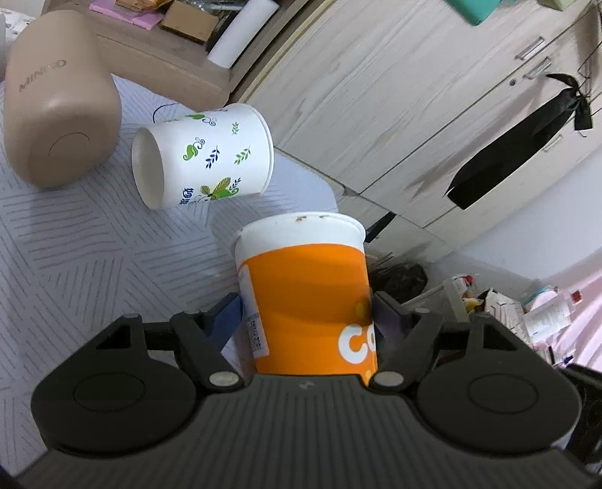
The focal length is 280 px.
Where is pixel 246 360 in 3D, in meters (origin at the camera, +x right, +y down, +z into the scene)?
(-0.035, 0.077, 0.154)

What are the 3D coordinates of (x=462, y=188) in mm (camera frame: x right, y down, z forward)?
(384, -107, 601)

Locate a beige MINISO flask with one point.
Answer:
(57, 102)

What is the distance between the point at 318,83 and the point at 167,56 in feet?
0.963

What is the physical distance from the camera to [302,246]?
13.1 centimetres

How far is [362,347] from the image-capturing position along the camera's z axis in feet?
0.422

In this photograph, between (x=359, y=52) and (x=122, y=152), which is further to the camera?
(x=359, y=52)

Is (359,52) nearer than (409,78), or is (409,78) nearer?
(359,52)

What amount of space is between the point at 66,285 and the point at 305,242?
0.127m

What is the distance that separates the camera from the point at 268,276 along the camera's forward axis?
131mm

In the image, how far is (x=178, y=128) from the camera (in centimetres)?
14.2

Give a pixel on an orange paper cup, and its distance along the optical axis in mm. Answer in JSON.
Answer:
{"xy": [312, 297], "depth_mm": 126}

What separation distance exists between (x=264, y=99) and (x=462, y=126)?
45.8cm

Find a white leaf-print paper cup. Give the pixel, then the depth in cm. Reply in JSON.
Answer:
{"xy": [203, 158], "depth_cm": 15.0}

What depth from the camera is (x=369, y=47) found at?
400mm

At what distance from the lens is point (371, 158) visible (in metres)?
0.625

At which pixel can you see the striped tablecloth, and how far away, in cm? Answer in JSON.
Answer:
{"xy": [75, 241], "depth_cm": 11.7}

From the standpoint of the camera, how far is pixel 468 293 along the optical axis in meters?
0.826

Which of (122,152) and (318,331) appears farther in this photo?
(122,152)

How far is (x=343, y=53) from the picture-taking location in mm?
408

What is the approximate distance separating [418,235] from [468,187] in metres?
0.420
